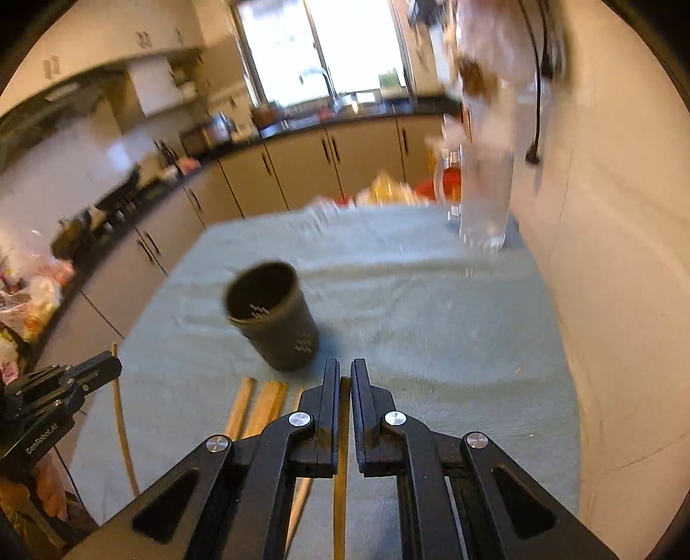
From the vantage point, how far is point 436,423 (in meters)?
0.222

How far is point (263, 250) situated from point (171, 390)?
30.4 cm

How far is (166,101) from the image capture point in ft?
3.579

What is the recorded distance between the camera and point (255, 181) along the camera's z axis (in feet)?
4.880

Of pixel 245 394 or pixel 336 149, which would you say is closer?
pixel 245 394

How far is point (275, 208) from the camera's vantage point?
162.6cm

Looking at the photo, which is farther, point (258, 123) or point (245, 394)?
point (258, 123)

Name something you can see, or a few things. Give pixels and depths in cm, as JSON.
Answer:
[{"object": "thin wooden stick", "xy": [341, 483], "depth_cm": 10.2}]

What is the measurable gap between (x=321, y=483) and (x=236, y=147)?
1.686 metres

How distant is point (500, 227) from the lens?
347mm

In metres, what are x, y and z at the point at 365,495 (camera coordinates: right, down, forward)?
(0.023, 0.177, 0.188)

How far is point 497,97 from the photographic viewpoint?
517mm

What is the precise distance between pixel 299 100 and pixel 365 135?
2.975 ft

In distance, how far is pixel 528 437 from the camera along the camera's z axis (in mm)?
181

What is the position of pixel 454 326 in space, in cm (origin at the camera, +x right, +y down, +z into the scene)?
(13.6, 3.4, 29.2)

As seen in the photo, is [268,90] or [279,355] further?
[268,90]

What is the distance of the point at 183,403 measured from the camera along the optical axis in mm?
287

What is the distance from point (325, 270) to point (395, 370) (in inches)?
7.84
